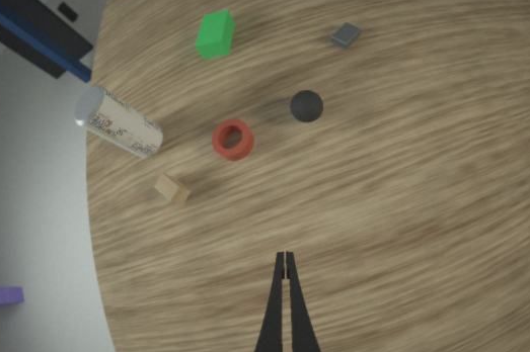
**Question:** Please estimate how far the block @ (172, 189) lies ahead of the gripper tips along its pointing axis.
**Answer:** Around 13.8 cm forward.

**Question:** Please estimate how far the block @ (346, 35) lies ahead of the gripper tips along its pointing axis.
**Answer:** Around 21.8 cm forward.

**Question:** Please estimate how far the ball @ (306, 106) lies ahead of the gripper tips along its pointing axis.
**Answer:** Around 14.5 cm forward.

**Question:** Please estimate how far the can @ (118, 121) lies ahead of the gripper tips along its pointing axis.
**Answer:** Around 12.6 cm forward.

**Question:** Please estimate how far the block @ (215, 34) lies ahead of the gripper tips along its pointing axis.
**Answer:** Around 24.7 cm forward.

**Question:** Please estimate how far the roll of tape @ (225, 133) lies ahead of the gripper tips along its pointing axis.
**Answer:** Around 18.3 cm forward.

